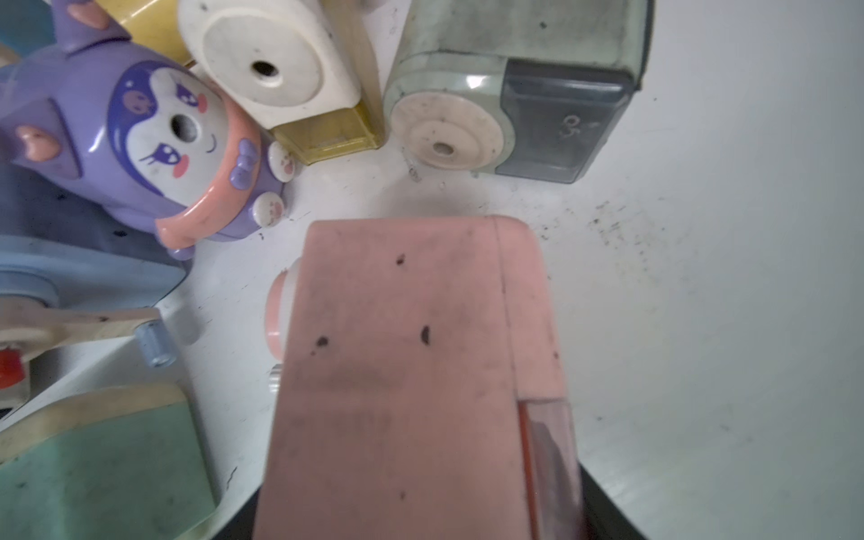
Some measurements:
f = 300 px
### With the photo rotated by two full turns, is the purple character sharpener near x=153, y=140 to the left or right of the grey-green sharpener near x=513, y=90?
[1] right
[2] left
[2] left

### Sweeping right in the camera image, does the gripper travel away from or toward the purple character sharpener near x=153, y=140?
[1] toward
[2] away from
[2] away from

